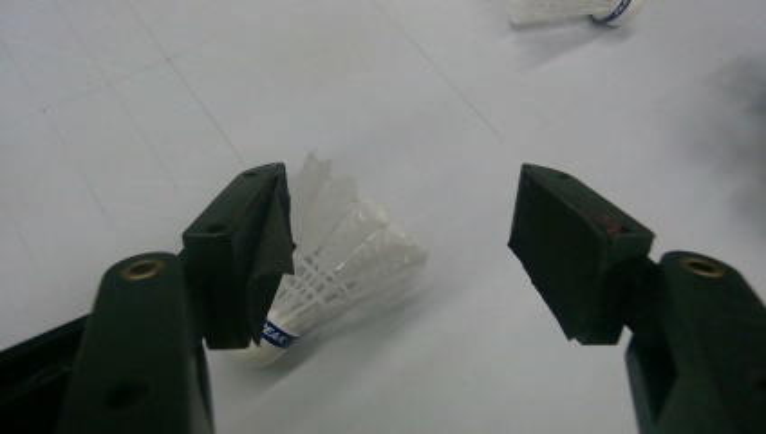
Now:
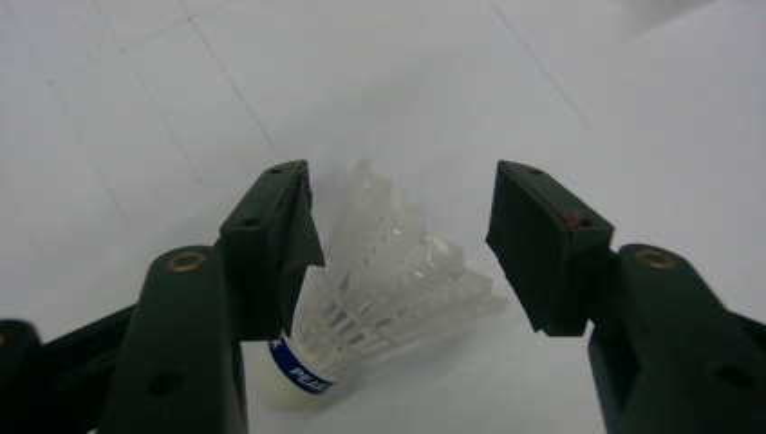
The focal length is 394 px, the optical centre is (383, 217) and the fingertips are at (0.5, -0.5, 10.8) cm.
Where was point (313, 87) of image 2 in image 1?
[273, 111]
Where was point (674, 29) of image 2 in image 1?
[560, 65]
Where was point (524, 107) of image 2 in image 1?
[447, 123]
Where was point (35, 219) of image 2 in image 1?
[25, 223]
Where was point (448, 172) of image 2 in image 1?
[388, 173]
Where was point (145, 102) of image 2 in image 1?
[128, 125]
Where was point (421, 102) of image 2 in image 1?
[364, 120]
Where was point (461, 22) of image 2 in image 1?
[393, 60]
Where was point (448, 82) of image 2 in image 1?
[385, 104]
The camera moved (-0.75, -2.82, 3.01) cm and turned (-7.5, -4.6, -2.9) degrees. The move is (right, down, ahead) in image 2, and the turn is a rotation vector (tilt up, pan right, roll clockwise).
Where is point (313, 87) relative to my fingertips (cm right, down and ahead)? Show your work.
Match in image 1: (273, 111)
Lens distortion: small
With the camera's turn undone = (273, 111) rotated by (7.5, 4.6, 2.9) degrees = (309, 51)
Parallax in y = 51 − 87 = -36 px
Pixels from centre = 51 − 217 = -166 px
Depth = (focal length × move down − pixels from centre × move ahead) ÷ parallax = (394 × (-2.82) − (-166) × 3.01) ÷ (-36) = (-1111.08 − (-499.66)) ÷ (-36) = -611.42 ÷ (-36) = 17.0 cm
Right of the camera = (x − centre x) × depth ÷ focal length = (313 − 383) × 17.0 ÷ 394 = -3.0 cm
Down from the camera = (y − centre y) × depth ÷ focal length = (87 − 217) × 17.0 ÷ 394 = -5.6 cm
Offset = (right, down, depth) − fingertips = (-3.0, -5.6, 17.0) − (0.5, -0.5, 10.8) = (-3.5, -5.1, 6.2) cm
If I closed now, would that point be between the fingertips? no
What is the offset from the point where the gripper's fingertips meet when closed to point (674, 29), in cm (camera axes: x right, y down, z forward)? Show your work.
Match in image 1: (560, 65)
Lens distortion: small
With the camera's turn undone = (560, 65) rotated by (7.5, 4.6, 2.9) degrees = (622, 5)
Parallax in x = 622 − 674 = -52 px
Pixels from centre = 622 − 383 = 239 px
Depth = (focal length × move right − pixels from centre × move ahead) ÷ parallax = (394 × (-0.75) − 239 × 3.01) ÷ (-52) = (-295.5 − 719.39) ÷ (-52) = -1014.89 ÷ (-52) = 19.5 cm
Right of the camera ≈ 14.6 cm
Down from the camera ≈ -9.5 cm
Offset = (right, down, depth) − fingertips = (14.6, -9.5, 19.5) − (0.5, -0.5, 10.8) = (14.1, -9.0, 8.7) cm
If I closed now, would that point be between the fingertips? no
